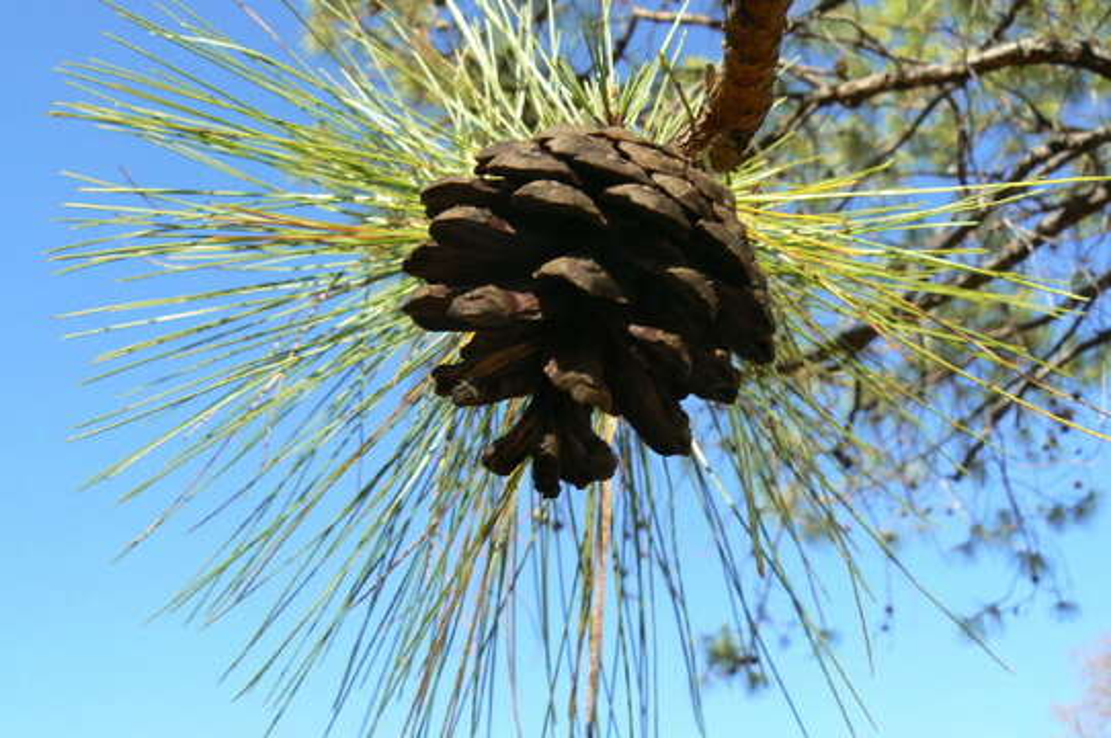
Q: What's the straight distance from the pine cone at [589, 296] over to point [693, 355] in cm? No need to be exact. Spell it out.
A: Three centimetres.
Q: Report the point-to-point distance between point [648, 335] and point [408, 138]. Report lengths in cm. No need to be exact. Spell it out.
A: Nine centimetres.
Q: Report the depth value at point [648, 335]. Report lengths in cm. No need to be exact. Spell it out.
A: Forty centimetres.
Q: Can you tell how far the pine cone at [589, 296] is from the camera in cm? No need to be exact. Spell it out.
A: Forty-one centimetres.
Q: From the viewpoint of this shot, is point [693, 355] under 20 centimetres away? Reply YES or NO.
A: NO.
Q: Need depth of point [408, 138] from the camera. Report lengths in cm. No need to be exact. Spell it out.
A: Forty-five centimetres.
